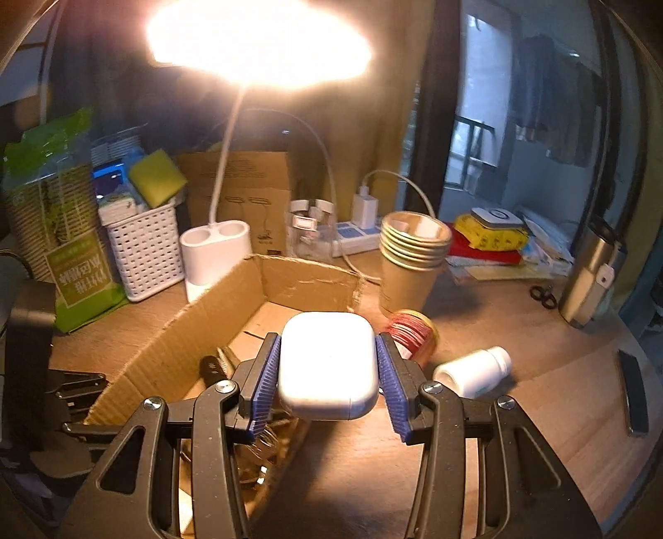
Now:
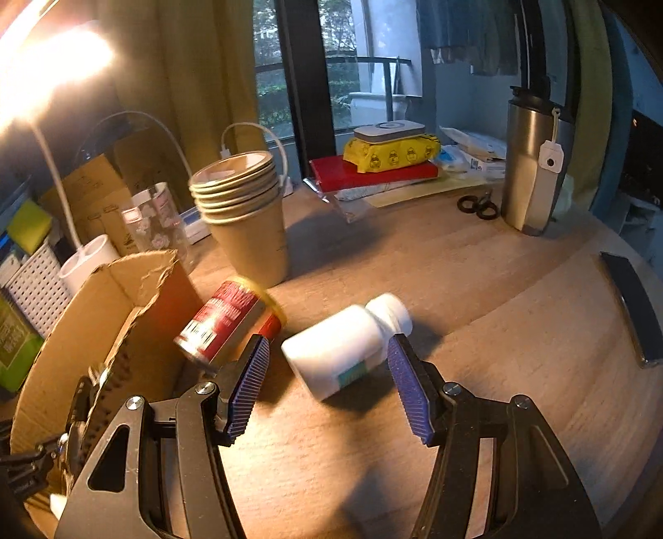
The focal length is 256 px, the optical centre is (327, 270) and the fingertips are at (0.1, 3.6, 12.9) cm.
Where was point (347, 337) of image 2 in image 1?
[483, 369]
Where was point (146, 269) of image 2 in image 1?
[312, 276]
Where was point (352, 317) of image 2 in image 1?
[483, 358]
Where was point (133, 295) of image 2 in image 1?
[272, 291]
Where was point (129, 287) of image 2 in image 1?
[272, 284]
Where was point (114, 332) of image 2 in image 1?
[242, 321]
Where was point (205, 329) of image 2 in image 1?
[401, 346]
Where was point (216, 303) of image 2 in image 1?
[405, 329]
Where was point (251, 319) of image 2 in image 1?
[426, 345]
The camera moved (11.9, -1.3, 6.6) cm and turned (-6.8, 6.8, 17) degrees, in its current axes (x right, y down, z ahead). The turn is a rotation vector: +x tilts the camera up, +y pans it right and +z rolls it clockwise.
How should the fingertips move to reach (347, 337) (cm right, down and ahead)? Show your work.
In image 1: (483, 369)
Lens distortion: too large to triangulate
Depth by eye: about 13.8 cm
Right of the camera = (x - centre x) * depth / focal length = (347 - 327) * 13.8 / 256 = 1.1 cm
Down from the camera = (y - centre y) * depth / focal length = (337 - 270) * 13.8 / 256 = 3.6 cm
From the fingertips = (right, down, depth) - fingertips = (1.1, 3.6, 13.8) - (0.1, 3.6, 12.9) = (1.0, 0.0, 0.9) cm
Would the fingertips close on that exact spot? maybe
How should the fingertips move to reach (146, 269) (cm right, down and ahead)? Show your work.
In image 1: (312, 276)
Lens distortion: too large to triangulate
Depth by eye: about 19.2 cm
Right of the camera: about -16.6 cm
Down from the camera: about -0.1 cm
From the fingertips = (right, down, depth) - fingertips = (-16.6, -0.1, 19.2) - (0.1, 3.6, 12.9) = (-16.7, -3.7, 6.3) cm
Would the fingertips close on that exact spot? no
